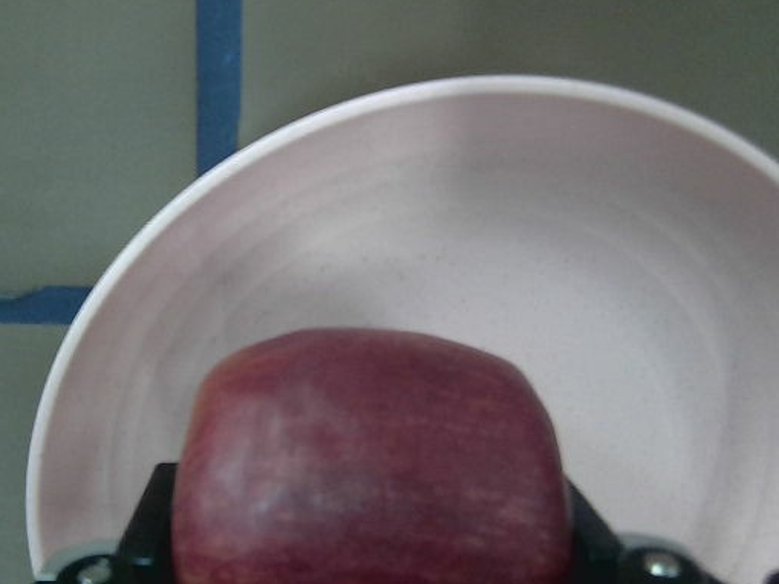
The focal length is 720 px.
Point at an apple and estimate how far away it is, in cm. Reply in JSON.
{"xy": [372, 529], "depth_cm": 10.3}
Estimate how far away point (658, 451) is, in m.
0.182
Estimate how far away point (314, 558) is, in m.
0.102
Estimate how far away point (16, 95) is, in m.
0.159
